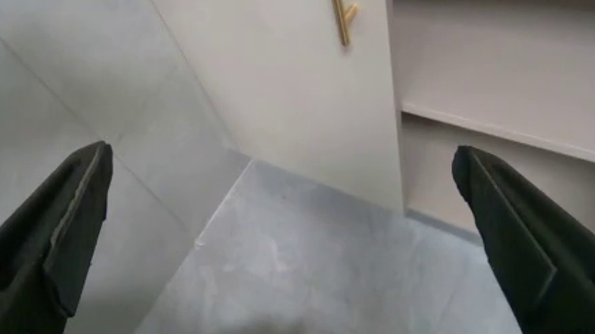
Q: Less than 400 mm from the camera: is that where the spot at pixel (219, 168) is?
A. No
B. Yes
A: A
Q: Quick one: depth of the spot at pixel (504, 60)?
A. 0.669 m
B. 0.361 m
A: A
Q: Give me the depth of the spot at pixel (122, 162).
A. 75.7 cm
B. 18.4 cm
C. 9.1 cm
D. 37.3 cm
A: A
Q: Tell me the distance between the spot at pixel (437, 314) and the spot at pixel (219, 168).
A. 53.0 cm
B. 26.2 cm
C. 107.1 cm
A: A
